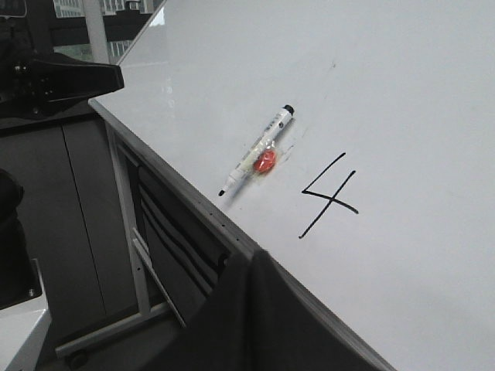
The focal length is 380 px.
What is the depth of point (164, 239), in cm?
69.1
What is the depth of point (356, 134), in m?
0.377
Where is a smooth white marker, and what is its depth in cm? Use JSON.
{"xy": [279, 123], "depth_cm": 44.6}
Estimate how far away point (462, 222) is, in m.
0.277
